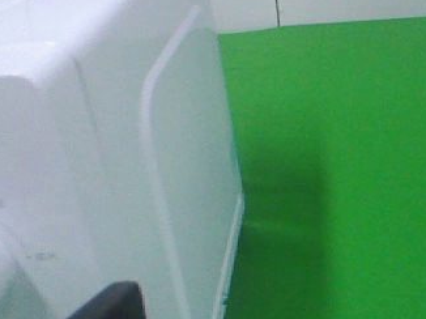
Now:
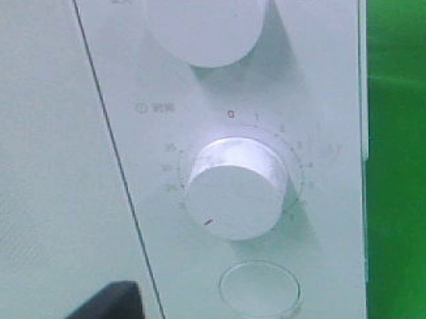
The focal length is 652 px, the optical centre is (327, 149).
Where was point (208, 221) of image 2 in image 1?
out of view
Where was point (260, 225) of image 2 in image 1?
out of view
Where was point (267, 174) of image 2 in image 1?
out of view
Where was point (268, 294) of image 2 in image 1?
out of view
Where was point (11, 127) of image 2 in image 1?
out of view
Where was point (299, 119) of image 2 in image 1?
out of view
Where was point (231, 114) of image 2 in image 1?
out of view
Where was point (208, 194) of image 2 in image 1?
out of view
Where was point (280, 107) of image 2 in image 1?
out of view
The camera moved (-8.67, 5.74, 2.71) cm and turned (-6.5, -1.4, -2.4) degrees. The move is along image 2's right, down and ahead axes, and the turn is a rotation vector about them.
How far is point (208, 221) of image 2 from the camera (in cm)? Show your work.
Match in image 1: out of view, so can't triangulate
Depth by eye ≈ 24.1 cm
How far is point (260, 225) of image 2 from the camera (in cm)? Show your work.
Match in image 1: out of view, so can't triangulate
Depth by eye ≈ 24.2 cm
